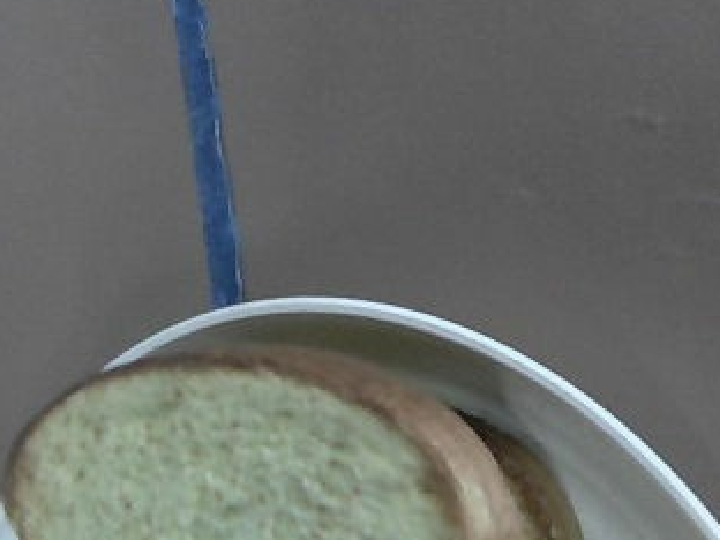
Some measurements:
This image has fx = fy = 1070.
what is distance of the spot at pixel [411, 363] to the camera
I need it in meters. 0.23 meters.
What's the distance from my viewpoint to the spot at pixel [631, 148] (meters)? 0.22 meters.
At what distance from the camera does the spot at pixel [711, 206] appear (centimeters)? 22 centimeters.
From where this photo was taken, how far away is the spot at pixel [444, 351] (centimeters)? 22 centimeters.
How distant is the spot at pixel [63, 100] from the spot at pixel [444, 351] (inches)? 5 inches.
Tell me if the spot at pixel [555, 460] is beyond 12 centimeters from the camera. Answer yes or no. Yes.
